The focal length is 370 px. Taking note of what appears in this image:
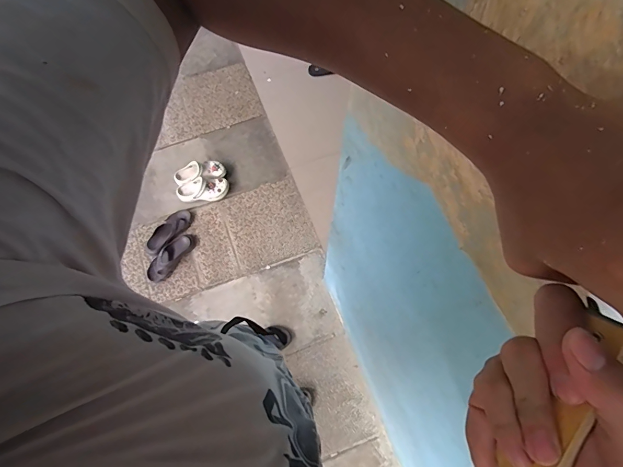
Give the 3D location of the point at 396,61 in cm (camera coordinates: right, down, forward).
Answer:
(4.6, -9.2, 19.8)

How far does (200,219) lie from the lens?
1826 millimetres

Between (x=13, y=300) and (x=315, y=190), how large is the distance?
1.878 meters

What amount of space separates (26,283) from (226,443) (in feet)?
0.454

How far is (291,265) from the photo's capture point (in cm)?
176.9

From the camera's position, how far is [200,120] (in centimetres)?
207.1

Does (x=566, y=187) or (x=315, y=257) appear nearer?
(x=566, y=187)

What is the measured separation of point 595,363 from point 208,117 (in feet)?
7.133

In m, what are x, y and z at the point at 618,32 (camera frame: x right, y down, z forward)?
(0.158, -0.104, 0.190)

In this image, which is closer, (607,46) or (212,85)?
(607,46)

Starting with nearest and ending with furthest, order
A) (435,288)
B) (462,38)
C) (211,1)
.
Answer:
(462,38) < (211,1) < (435,288)

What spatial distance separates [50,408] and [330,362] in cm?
152.5

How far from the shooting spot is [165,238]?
1.747m

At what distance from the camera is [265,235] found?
1818mm

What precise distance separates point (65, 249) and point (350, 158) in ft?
1.827

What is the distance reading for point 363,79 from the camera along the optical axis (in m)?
0.208

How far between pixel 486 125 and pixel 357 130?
16.91 inches

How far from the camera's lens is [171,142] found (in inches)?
78.87

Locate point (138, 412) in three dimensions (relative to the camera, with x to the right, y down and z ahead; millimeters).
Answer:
(-89, 93, 192)

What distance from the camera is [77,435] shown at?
0.169 m

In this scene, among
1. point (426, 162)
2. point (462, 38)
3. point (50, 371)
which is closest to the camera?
point (50, 371)

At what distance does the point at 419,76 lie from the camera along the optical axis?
198 millimetres
